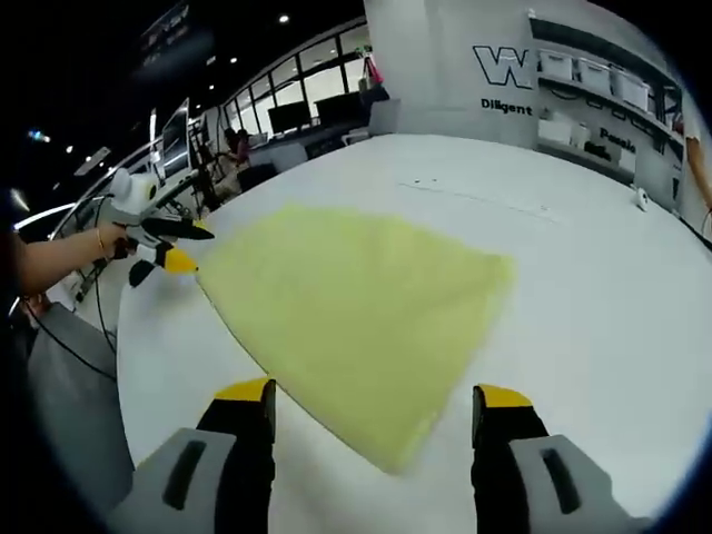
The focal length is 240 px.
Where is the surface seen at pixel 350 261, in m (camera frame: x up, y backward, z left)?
(0.017, -0.241, 0.018)

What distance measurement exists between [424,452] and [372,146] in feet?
2.883

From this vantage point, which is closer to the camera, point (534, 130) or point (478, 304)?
point (478, 304)

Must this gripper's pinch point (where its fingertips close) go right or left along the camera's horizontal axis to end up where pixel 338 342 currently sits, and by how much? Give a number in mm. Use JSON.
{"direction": "left", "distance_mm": 34}

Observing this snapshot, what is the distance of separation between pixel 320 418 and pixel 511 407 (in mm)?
111

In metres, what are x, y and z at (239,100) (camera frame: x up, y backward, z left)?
(4.438, -3.912, 3.224)

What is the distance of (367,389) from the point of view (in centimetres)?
14.1

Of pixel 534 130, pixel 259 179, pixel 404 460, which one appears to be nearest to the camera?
pixel 404 460

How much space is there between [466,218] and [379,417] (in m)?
0.261

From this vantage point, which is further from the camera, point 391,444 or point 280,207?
point 280,207

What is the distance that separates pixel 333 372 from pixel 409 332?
0.063 meters

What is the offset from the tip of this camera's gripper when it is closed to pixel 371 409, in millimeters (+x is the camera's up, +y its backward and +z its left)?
(-27, -2, 10)

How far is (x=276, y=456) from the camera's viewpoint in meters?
0.109

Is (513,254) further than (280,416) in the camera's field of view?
Yes

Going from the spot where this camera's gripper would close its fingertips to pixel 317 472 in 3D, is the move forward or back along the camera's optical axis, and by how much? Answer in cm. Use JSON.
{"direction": "back", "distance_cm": 2.6}

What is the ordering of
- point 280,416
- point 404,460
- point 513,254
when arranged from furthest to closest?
point 513,254 → point 280,416 → point 404,460

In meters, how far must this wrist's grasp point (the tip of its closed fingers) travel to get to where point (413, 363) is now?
0.030

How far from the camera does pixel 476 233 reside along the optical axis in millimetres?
257

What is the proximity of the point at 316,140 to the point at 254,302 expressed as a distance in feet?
7.116

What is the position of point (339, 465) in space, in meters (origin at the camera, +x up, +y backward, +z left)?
(-0.110, -0.104, 0.017)

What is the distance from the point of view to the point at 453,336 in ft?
0.524

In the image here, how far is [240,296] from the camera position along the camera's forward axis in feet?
0.749

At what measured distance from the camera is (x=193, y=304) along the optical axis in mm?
240

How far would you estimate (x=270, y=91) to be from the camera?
3379 mm

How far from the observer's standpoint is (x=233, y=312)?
0.696ft

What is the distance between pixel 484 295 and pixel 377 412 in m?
0.127

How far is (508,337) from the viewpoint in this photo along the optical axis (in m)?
0.151
